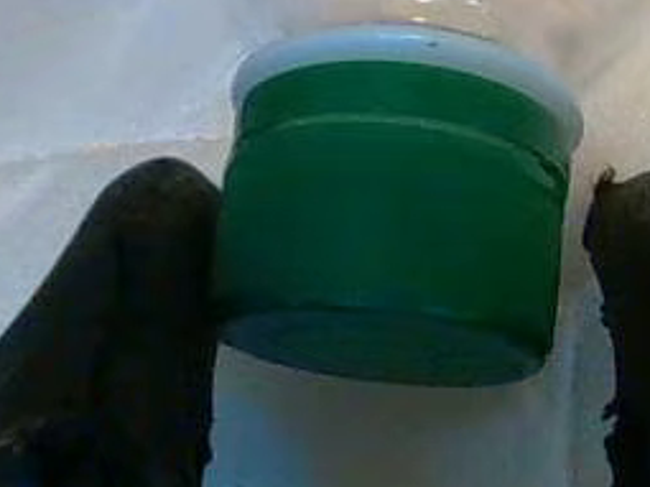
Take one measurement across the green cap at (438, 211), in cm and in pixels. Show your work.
Physical span ≈ 3.0 cm
Edge pixels: (222, 189), (562, 224)
Apparent span = sqrt((562 - 222)^2 + (224 - 189)^2) = 342 px
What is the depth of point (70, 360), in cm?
7.0
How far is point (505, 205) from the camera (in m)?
0.084
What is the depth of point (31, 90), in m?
0.132
